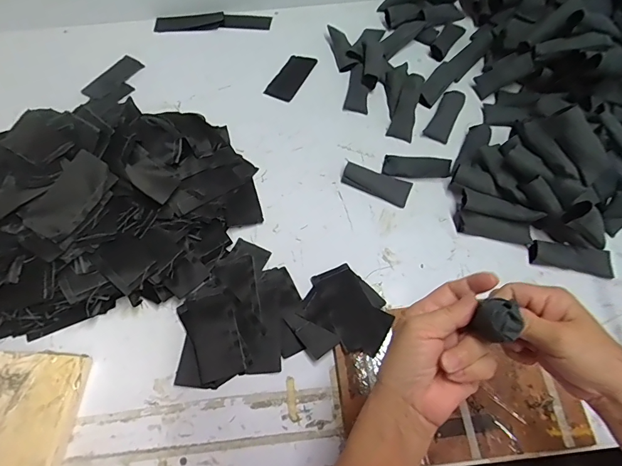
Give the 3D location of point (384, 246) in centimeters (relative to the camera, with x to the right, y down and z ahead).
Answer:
(10.6, 1.9, 58.9)

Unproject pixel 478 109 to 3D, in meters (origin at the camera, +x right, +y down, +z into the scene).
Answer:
(0.282, -0.209, 0.692)

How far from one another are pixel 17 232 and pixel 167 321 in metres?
0.21

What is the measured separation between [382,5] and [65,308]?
78.1 centimetres

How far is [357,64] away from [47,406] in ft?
2.28

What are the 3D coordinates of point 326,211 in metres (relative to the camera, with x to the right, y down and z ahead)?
(0.023, -0.033, 0.618)

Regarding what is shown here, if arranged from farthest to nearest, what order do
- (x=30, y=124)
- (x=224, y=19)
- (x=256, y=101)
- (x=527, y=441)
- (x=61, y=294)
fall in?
(x=224, y=19), (x=256, y=101), (x=30, y=124), (x=61, y=294), (x=527, y=441)

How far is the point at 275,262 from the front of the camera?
1.904 ft

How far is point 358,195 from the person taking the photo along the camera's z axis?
628 mm

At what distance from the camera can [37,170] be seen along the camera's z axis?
1.721 feet

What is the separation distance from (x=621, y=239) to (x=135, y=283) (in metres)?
0.65

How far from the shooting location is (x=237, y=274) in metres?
0.56

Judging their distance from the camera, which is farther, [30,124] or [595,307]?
[30,124]

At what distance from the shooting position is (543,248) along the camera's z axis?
1.790ft

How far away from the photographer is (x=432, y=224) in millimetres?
601

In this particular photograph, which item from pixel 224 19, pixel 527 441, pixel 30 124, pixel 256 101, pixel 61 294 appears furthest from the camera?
pixel 224 19

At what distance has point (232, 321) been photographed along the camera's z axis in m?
0.53

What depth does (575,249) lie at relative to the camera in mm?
557

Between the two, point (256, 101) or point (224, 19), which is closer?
point (256, 101)

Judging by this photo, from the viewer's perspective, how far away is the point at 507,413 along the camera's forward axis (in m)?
0.47

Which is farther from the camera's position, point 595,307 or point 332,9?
point 332,9

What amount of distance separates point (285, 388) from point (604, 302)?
0.42 meters

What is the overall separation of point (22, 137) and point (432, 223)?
0.60 m
